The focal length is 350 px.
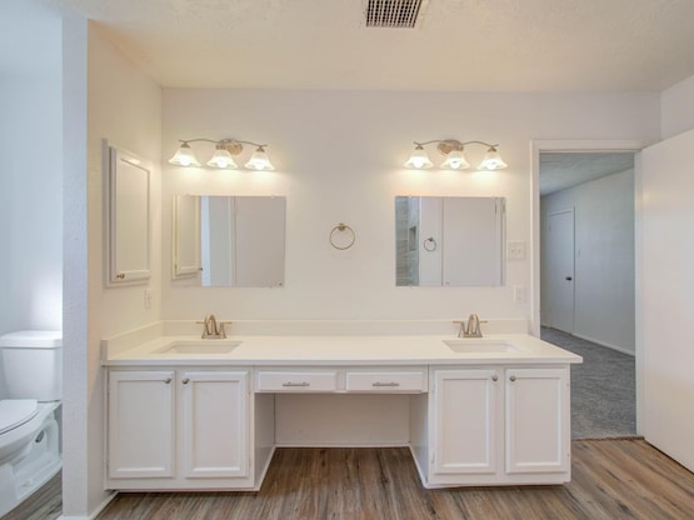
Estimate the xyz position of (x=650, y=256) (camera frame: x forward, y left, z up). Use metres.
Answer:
(2.30, -2.01, 0.02)

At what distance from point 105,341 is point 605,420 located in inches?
135

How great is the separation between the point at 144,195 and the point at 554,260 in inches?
251

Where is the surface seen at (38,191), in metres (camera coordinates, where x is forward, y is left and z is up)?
(2.30, 2.00, 0.44)

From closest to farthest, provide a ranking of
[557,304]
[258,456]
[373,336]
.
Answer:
[258,456]
[373,336]
[557,304]

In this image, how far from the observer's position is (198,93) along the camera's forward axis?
2369 mm

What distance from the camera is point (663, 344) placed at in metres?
2.21

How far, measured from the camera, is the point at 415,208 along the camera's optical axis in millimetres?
2393

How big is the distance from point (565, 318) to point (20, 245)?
22.6ft

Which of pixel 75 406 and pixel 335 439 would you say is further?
pixel 335 439

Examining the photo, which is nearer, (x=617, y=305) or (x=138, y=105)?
(x=138, y=105)

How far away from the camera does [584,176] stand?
16.0 ft

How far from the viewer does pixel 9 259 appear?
229 centimetres

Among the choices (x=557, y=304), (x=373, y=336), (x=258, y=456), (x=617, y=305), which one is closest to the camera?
(x=258, y=456)

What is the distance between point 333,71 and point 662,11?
5.37 ft

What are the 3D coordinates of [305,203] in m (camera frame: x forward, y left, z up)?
(2.40, 0.28, 0.39)

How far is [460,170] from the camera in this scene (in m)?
2.41

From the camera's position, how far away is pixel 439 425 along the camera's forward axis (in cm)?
185

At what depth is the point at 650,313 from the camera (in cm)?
229

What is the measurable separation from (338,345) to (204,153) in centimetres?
156

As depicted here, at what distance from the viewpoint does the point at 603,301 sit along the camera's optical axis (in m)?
5.01

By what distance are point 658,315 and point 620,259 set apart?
9.80 feet

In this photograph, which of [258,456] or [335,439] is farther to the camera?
[335,439]
